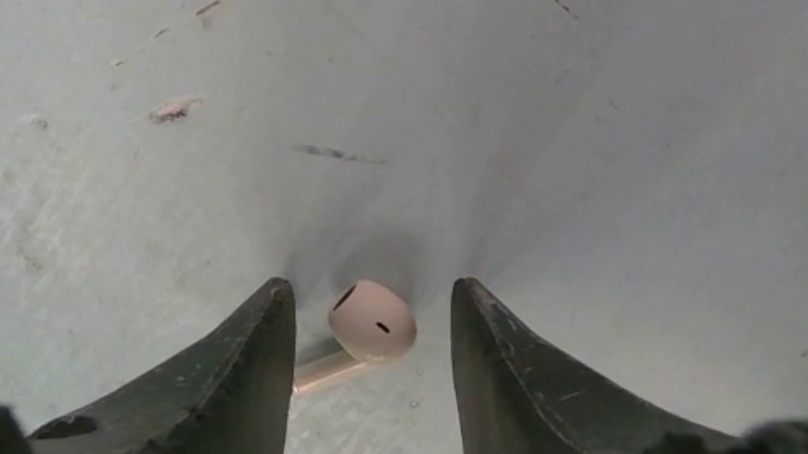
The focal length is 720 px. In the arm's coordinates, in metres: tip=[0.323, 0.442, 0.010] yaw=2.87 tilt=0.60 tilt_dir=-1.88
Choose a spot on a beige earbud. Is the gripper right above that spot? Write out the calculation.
Beige earbud: at (369, 317)
Where the gripper would land: (369, 295)
Error right in the image ≈ -0.001 m
Error up in the image ≈ -0.005 m
Image right, in the arm's axes = (cos(yaw), sin(yaw)) = (cos(2.87), sin(2.87)) = (-0.963, 0.268)
Image up, in the arm's axes = (-sin(yaw), cos(yaw)) = (-0.268, -0.963)
Move = error right * image right + error up * image up = -0.001 * (-0.963, 0.268) + (-0.005) * (-0.268, -0.963) = (0.002, 0.005) m
Goal = tip + move = (0.323, 0.442) + (0.002, 0.005) = (0.325, 0.447) m
Distance to move = sqrt(0.002^2 + 0.005^2) = 0.005 m
Lined up (within 0.02 m)? 0.005 < 0.02, so yes
